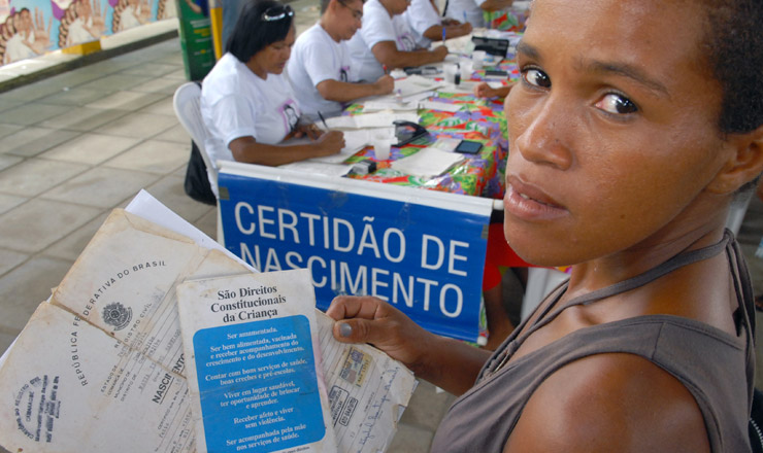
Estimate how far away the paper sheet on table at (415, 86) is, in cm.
387.9
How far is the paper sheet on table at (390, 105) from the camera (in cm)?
345.5
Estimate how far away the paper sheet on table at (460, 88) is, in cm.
383.7
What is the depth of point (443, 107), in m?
3.486
